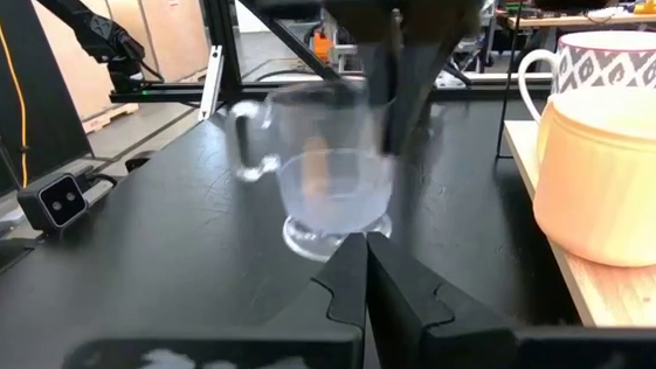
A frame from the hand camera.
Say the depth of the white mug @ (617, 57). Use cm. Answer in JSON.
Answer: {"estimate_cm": 24.7}
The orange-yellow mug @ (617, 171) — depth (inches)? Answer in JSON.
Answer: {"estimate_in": 7.2}
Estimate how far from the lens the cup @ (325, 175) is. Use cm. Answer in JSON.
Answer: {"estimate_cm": 20.2}
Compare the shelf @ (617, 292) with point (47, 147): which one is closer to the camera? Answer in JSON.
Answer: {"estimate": "shelf @ (617, 292)"}
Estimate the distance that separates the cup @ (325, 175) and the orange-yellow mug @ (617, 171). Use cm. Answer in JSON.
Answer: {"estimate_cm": 14.2}
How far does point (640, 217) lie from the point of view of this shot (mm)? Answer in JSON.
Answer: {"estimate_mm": 188}
